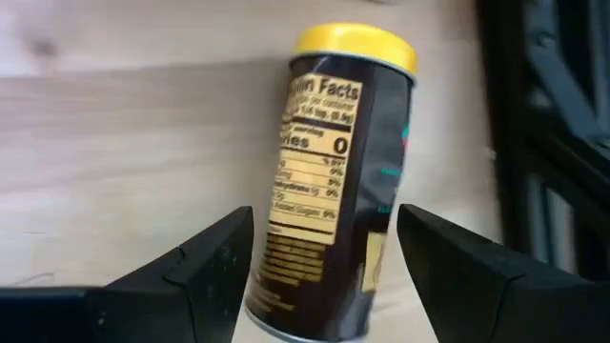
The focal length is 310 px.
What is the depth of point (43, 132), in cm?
12.1
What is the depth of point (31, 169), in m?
0.121
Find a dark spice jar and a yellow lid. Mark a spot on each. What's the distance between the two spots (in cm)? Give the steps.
Dark spice jar: pixel (334, 181), depth ~ 9.7 cm
Yellow lid: pixel (355, 44), depth ~ 9.8 cm
Offset across the image ~ 4.4 cm
Depth offset = 9.8 - 9.7 = 0.1 cm
Straight-line distance = sqrt(offset across the image**2 + depth offset**2) = sqrt(4.4**2 + 0.1**2) = 4.4 cm
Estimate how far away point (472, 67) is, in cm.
17.1
